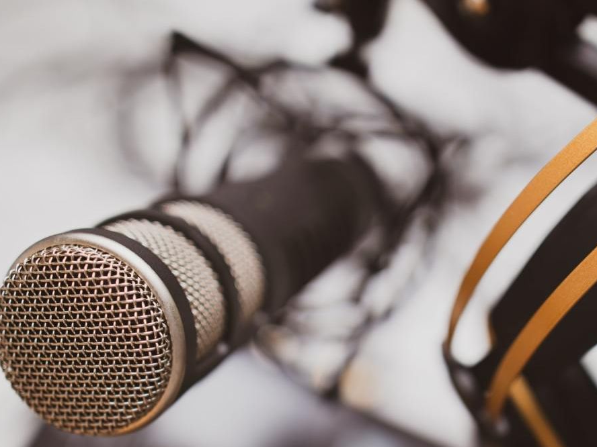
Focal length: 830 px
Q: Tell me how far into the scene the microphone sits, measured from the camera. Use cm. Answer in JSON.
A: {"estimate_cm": 22.8}
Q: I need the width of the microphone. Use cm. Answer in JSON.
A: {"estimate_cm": 5.1}
